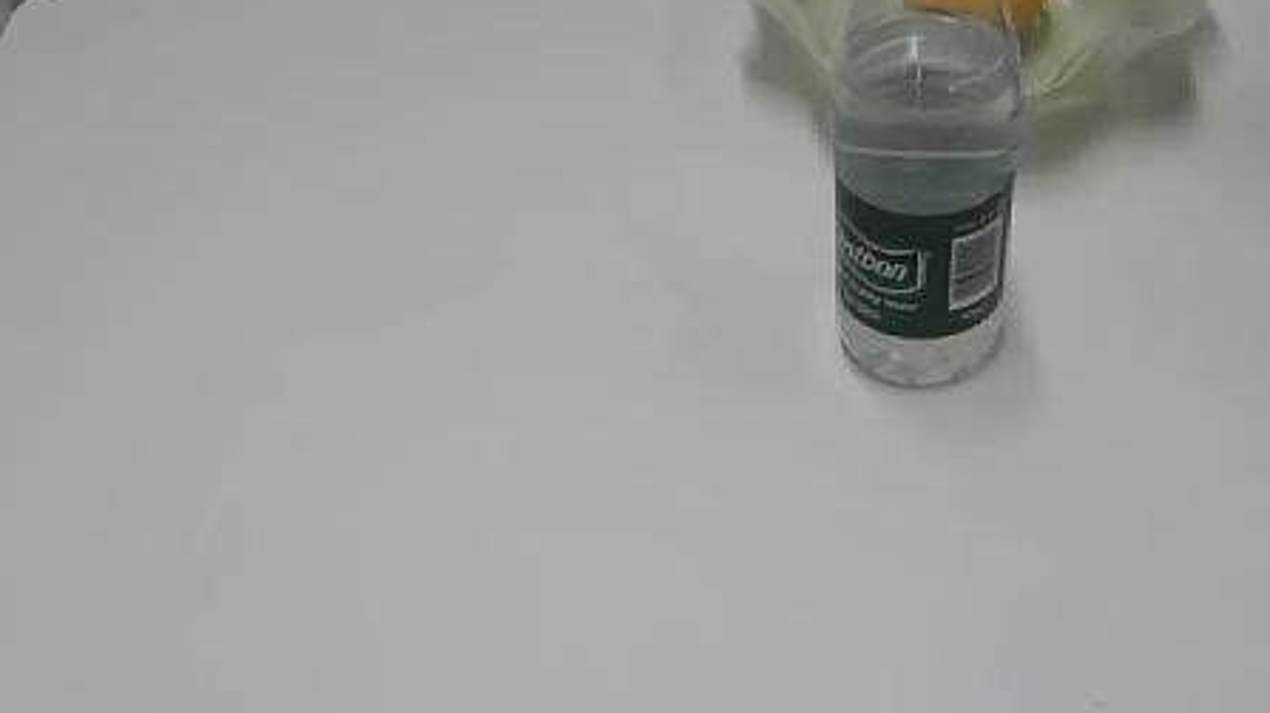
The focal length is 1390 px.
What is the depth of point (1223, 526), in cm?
44.1
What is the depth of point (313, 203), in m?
0.558
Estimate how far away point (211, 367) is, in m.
0.497
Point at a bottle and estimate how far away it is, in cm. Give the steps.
Location: (930, 66)
Edge pixels: (836, 113), (1018, 113)
Apparent size = 1018 - 836 = 182 px
Real size ~ 5.4 cm
Depth = focal length * real size / apparent size = 1390 * 5.4 / 182 = 41.2 cm
